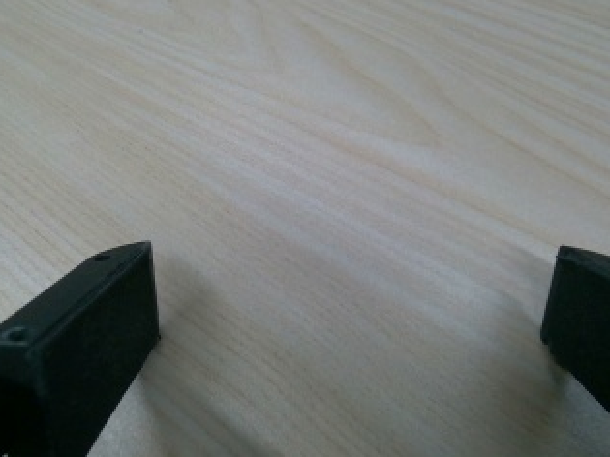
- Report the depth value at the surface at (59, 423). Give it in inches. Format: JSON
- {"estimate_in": 2.3}
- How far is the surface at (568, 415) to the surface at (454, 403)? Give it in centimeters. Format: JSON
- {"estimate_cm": 2.4}
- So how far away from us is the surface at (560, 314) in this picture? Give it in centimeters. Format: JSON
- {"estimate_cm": 7.9}
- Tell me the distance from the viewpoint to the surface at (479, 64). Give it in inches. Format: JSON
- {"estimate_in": 5.4}
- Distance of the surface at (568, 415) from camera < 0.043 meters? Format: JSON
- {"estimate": false}
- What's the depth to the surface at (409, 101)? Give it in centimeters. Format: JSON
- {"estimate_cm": 13.0}
